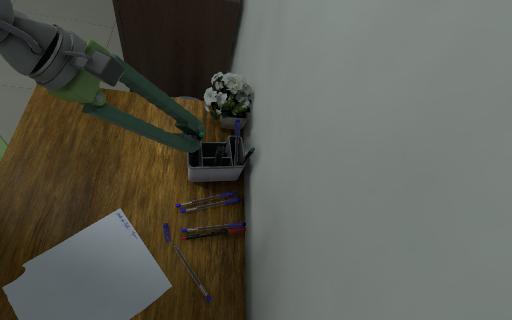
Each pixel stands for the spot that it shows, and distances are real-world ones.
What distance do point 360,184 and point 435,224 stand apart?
7.8cm

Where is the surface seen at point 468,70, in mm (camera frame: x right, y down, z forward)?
(110, -46, 150)

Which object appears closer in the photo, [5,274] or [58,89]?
[58,89]

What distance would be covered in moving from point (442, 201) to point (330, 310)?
16.1 centimetres

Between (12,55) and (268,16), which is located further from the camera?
(268,16)

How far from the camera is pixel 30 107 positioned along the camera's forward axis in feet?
2.286

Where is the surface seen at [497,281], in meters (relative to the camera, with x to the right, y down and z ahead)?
(0.106, 0.054, 0.128)

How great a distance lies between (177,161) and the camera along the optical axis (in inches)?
28.14

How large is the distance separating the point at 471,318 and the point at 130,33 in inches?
51.84

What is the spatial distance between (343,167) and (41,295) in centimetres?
58.1

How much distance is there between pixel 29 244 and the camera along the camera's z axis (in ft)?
1.823

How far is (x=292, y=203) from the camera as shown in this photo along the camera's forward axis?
38.8 cm

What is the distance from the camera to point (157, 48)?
4.003 ft

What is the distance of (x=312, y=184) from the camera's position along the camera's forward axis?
33.0 centimetres

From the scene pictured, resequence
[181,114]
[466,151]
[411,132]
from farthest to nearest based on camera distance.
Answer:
1. [181,114]
2. [411,132]
3. [466,151]

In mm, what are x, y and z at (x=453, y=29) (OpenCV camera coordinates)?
(110, -73, 162)

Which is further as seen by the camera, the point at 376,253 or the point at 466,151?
the point at 376,253

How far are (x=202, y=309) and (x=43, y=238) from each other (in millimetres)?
340

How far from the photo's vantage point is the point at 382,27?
226 millimetres

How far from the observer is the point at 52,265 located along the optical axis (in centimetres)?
54.7

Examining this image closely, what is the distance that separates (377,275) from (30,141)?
757 mm

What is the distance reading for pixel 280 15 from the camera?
537 millimetres

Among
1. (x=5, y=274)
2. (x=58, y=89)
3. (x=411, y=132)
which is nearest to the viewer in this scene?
(x=411, y=132)
